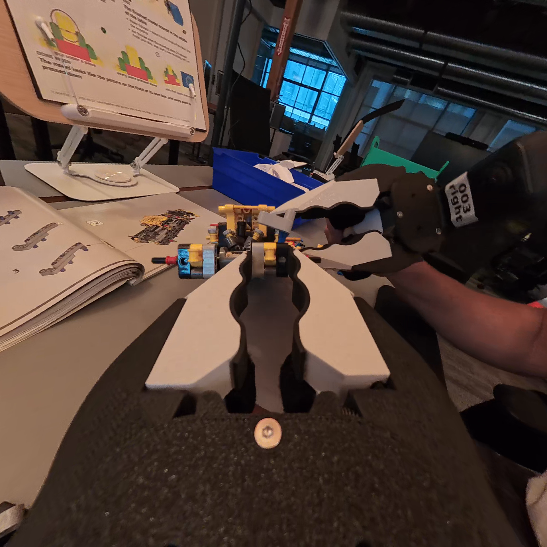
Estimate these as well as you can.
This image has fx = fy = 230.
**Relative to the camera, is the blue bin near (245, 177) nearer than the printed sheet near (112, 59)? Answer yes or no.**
no

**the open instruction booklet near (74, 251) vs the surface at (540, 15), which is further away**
the surface at (540, 15)

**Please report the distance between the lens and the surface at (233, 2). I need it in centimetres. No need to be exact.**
393 centimetres

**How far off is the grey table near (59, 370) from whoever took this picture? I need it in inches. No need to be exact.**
7 inches

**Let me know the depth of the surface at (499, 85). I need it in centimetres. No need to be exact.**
410 centimetres

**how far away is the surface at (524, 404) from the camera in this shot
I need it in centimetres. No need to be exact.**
35 centimetres

